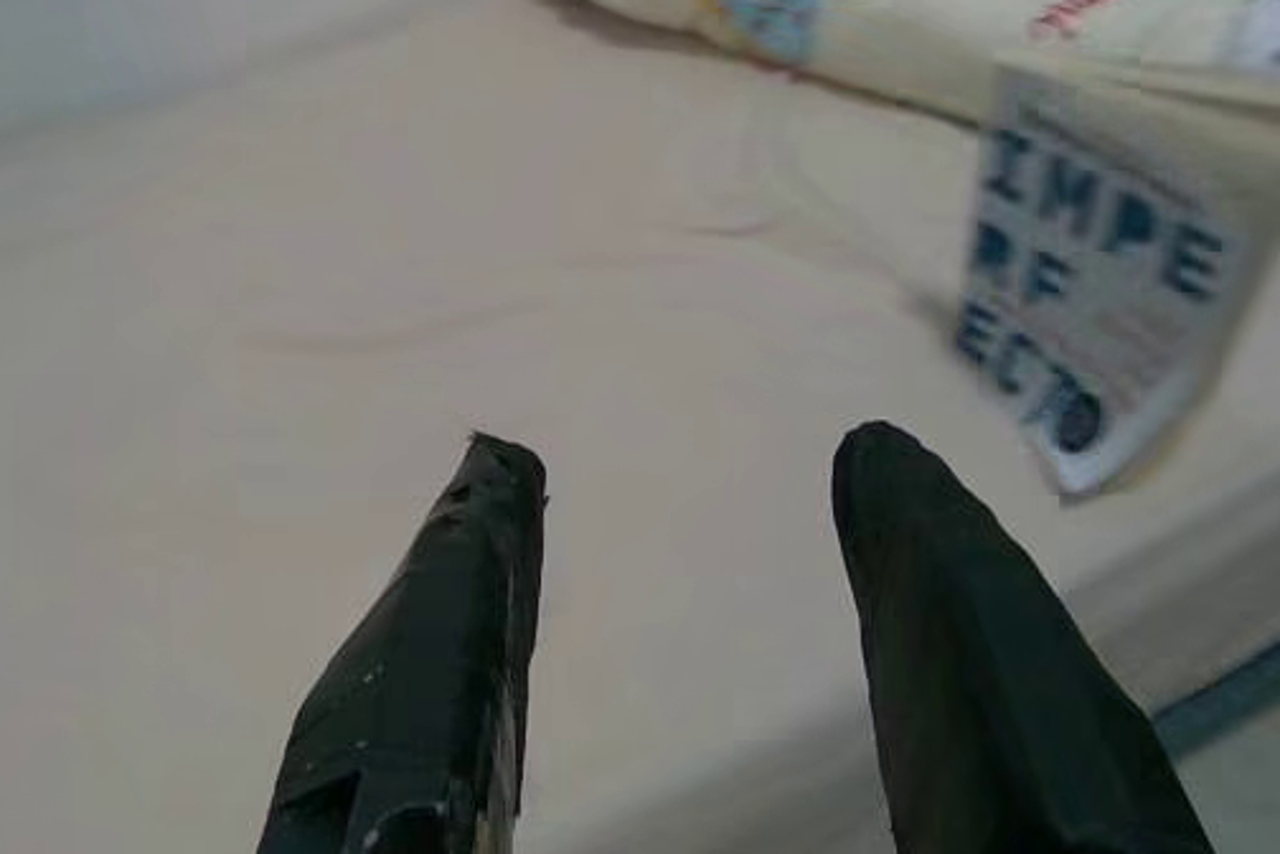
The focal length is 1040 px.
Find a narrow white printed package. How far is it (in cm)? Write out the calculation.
Pixel: (1139, 194)
Opposite edges: (1074, 495), (1169, 73)
Apparent span = sqrt((1169 - 1074)**2 + (495 - 73)**2) = 433 px
Actual span ~ 21.4 cm
Distance = focal length * actual span / apparent span = 1040 * 21.4 / 433 = 51.4 cm
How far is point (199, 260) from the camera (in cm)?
83.2
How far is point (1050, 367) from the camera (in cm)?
57.0
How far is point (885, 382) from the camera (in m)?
0.624
